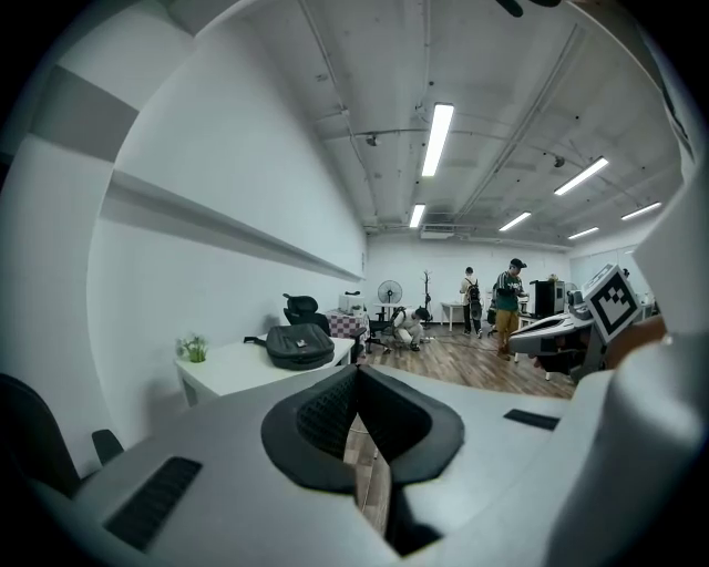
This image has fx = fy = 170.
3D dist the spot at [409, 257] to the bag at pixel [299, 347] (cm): 509
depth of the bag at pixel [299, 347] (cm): 78
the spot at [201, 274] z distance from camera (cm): 74
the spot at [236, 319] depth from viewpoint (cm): 100
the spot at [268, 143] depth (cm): 98
